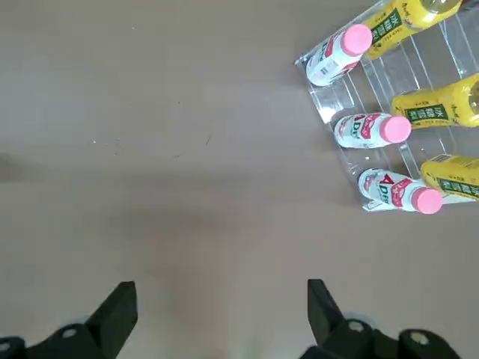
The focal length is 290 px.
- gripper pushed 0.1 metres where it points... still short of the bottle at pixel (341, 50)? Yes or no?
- Yes.
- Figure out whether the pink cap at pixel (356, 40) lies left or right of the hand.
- Right.
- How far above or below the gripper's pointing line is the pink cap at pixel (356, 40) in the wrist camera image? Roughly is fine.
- 0.22 metres up.
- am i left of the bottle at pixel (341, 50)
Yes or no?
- Yes.
